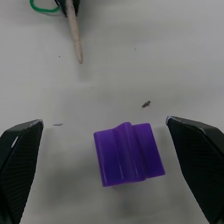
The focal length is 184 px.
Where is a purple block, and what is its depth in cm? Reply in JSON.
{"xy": [128, 152], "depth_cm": 8.6}
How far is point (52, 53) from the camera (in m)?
0.131
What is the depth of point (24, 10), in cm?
14.5
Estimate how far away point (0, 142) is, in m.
0.068
